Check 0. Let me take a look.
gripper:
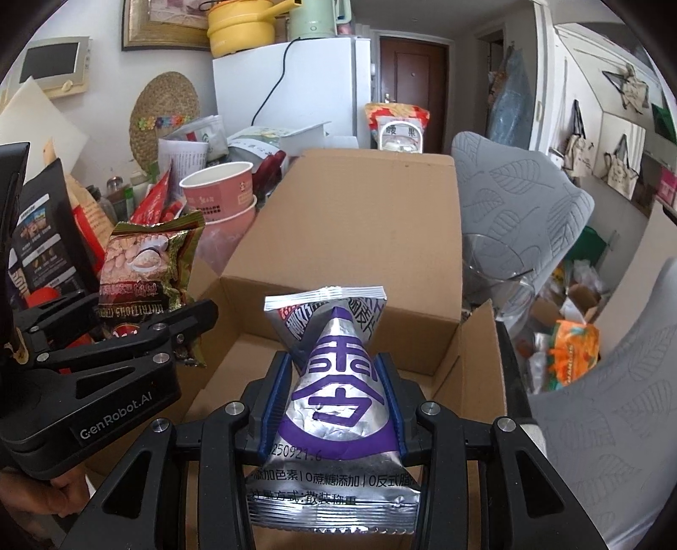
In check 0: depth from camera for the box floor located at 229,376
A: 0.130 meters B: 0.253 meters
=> B
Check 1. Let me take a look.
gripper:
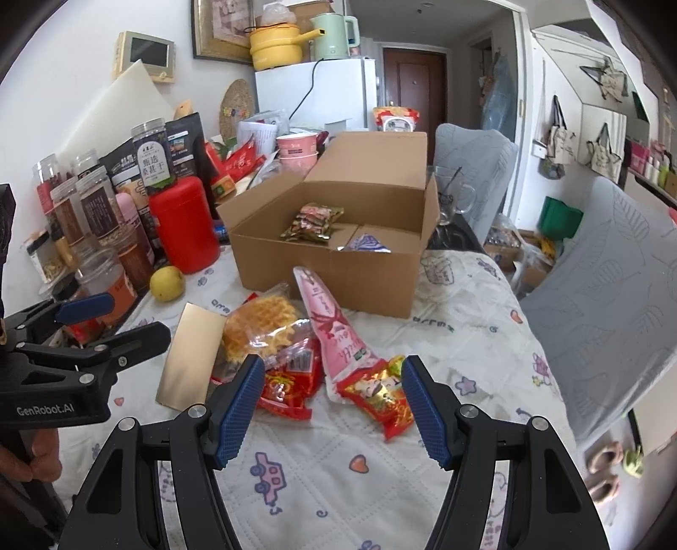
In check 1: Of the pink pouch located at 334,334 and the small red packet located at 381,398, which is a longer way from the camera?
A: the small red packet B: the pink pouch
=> B
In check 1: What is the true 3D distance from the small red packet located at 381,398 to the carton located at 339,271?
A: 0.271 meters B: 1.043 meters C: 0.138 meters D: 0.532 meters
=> C
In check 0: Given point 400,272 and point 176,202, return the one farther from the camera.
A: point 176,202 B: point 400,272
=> A
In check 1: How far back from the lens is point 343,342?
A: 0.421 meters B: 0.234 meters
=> B
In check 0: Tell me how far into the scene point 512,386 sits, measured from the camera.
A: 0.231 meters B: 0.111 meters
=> A
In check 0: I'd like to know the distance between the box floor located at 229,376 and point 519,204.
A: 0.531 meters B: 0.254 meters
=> A
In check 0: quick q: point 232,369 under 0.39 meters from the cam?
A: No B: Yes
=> B
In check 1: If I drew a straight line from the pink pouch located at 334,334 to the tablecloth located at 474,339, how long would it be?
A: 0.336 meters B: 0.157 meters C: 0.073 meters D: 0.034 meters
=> B
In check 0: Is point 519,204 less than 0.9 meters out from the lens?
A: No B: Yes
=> B
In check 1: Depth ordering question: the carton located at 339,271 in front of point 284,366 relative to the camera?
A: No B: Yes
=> A
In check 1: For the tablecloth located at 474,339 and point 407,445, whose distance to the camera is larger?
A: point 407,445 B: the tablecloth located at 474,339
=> B
